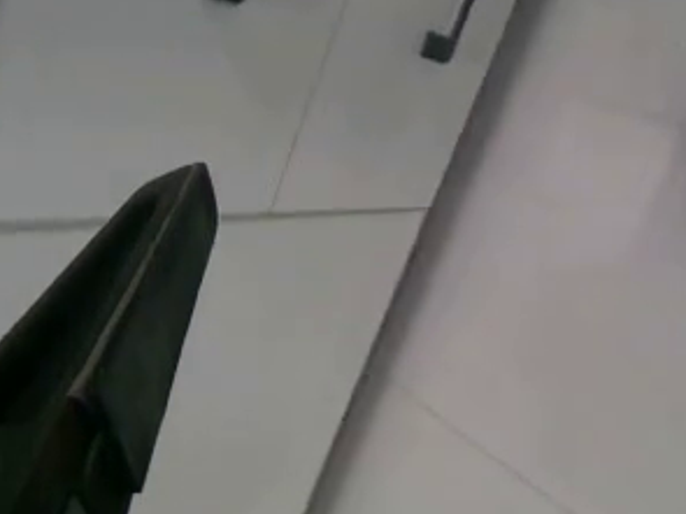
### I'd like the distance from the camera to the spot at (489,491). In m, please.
0.803 metres

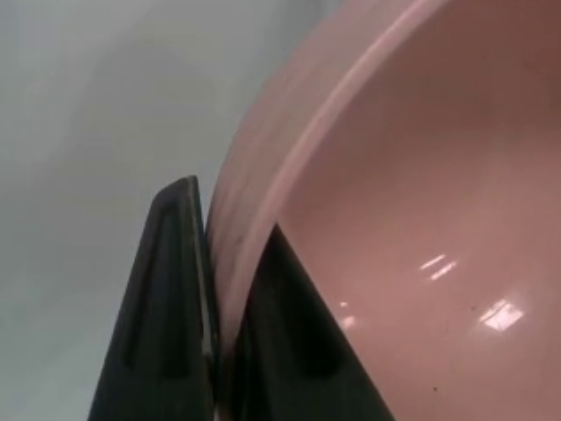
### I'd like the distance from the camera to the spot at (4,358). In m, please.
0.194 metres

